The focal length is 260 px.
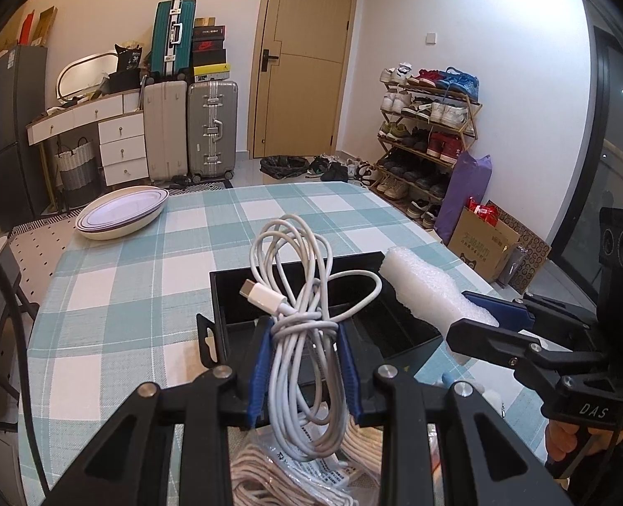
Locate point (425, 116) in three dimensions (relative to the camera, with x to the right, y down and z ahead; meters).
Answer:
(0.676, -0.803, 1.235)

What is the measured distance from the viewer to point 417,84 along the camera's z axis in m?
1.212

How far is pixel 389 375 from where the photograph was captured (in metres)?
0.075

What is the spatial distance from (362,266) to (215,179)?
1727 mm

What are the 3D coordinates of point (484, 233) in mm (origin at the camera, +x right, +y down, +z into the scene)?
(842, -100, 1031)

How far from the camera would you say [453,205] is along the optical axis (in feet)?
4.037

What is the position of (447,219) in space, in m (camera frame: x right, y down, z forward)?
(0.764, -0.188, 1.280)

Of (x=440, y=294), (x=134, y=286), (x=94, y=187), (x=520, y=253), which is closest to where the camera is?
(x=440, y=294)

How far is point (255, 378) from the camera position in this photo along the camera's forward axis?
76mm

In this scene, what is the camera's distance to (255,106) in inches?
77.15

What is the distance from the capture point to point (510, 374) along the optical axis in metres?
0.220

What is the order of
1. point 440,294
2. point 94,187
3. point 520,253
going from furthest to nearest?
point 94,187, point 520,253, point 440,294

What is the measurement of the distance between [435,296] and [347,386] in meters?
0.083

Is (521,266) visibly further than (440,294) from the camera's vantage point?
Yes

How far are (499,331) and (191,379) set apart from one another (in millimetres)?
236

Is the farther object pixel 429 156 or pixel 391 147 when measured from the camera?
pixel 391 147

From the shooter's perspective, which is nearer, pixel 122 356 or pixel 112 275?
pixel 122 356

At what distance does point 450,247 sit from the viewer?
4.118 feet

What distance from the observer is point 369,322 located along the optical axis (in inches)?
10.77

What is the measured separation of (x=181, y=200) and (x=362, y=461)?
522 mm

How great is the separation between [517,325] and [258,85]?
2.369 metres

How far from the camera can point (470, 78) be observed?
0.980 m

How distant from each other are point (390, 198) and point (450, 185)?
1.883 ft
